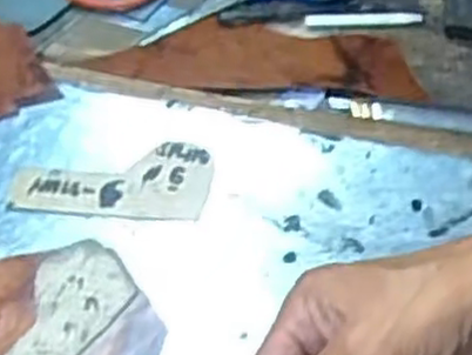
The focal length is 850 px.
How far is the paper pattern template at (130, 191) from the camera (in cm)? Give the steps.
Endpoints: (12, 180), (212, 180)
Actual size ≈ 12.5 cm
Size in the image = 212 - 12 = 200 px
Distance = focal length · actual size / size in the image = 850 · 12.5 / 200 = 53.1 cm
